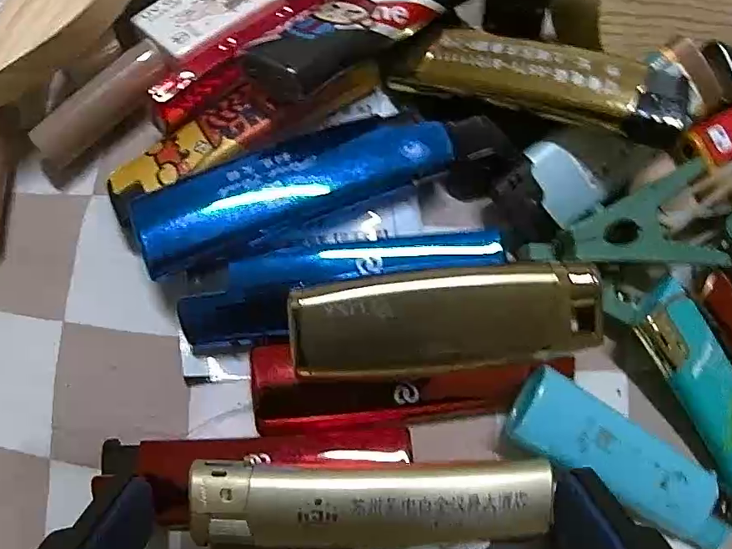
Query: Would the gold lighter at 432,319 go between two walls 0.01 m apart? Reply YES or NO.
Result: NO
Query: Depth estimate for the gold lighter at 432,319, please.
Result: 4.3 in
